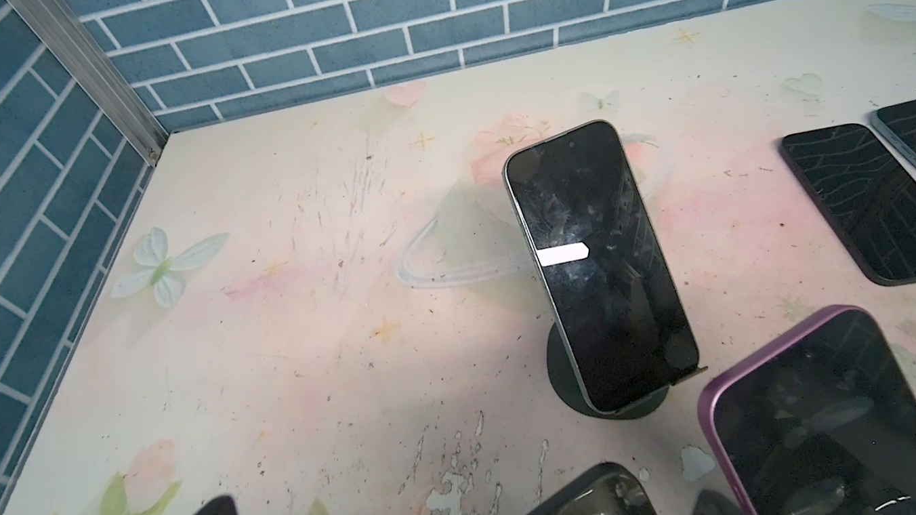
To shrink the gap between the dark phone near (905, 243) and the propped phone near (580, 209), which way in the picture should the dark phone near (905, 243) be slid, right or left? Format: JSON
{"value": "left"}
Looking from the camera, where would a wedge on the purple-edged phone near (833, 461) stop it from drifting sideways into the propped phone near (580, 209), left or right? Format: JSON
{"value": "left"}
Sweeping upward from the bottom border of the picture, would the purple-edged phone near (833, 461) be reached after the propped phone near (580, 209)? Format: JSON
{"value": "no"}
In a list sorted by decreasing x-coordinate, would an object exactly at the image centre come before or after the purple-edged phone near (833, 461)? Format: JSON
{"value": "after"}
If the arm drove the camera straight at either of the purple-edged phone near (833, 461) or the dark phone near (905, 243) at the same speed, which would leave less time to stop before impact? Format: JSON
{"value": "the purple-edged phone"}
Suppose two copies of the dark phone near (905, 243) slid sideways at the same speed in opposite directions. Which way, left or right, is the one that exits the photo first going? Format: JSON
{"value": "right"}
